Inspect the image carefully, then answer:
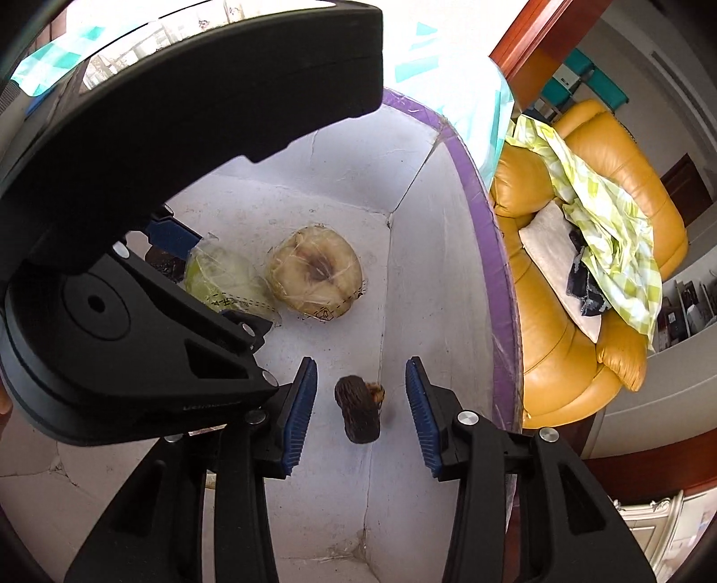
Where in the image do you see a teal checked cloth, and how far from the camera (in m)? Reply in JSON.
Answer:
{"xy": [448, 103], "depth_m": 0.205}

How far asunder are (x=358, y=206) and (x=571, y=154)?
0.822 metres

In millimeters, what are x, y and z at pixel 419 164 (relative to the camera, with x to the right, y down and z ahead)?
(45, -103, 192)

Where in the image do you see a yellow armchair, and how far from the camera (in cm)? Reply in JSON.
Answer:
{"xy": [556, 344], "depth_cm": 60.7}

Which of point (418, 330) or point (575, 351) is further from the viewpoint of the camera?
point (575, 351)

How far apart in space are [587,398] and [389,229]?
81.2 centimetres

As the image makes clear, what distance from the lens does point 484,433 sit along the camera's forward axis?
0.063 meters

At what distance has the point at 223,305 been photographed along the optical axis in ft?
0.437

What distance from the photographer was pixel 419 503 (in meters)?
0.105

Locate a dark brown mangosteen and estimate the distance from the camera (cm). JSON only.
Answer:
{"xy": [357, 411], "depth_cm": 14.2}

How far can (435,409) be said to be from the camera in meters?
0.078

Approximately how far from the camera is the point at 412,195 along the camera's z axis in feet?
0.682

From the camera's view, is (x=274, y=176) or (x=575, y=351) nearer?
(x=274, y=176)

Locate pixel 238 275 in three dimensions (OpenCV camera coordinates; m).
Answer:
(-0.071, -0.013, 0.151)

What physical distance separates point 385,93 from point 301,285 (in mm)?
145

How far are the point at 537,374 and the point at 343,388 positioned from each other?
700 millimetres

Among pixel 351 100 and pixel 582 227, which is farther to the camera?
pixel 582 227

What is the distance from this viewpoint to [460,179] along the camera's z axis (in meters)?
0.145

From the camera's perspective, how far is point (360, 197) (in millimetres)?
235

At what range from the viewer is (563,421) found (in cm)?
63.6
